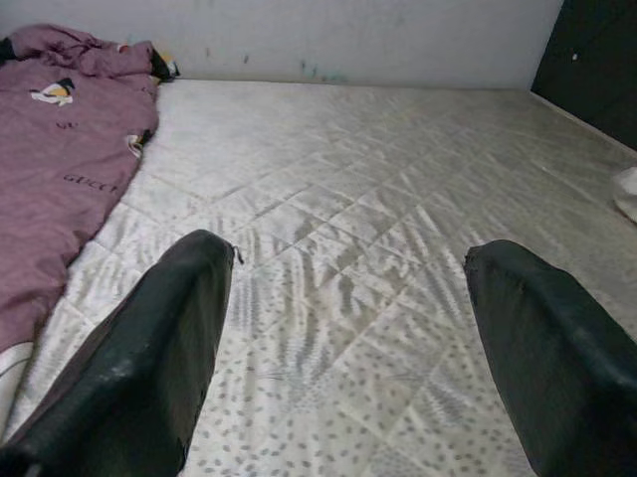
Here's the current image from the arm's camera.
* **farther from camera (the spot at pixel [21, 243] vs the mattress located at [349, 198]):** The mattress located at [349, 198].
* **range the mattress located at [349, 198] to the spot at pixel [84, 62]:** 35.1 inches.
* **the spot at pixel [430, 153] vs the spot at pixel [449, 269] farther:** The spot at pixel [430, 153].
* **camera distance the spot at pixel [84, 62] minus the spot at pixel [371, 320]:** 22.6 inches.
* **depth reading for the spot at pixel [85, 144]:** 32.9 inches.
